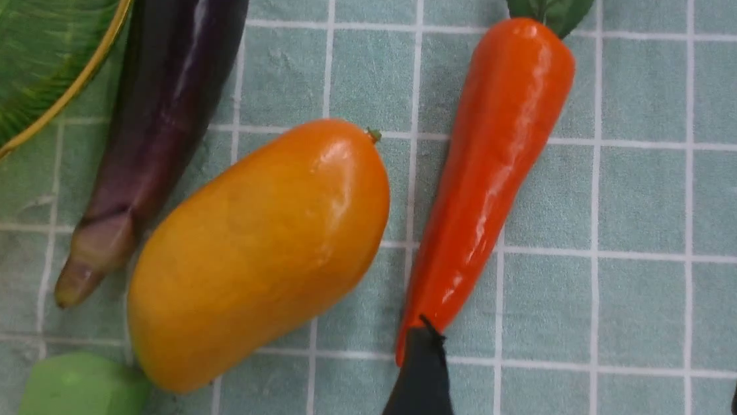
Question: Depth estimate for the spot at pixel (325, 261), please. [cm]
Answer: 21.0

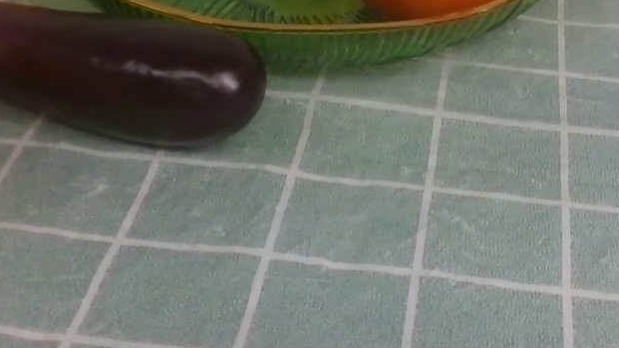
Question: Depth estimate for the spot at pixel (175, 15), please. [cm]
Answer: 32.4

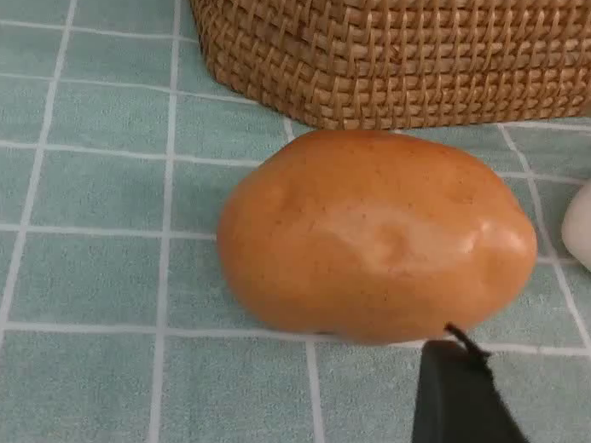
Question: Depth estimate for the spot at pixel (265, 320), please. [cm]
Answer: 23.2

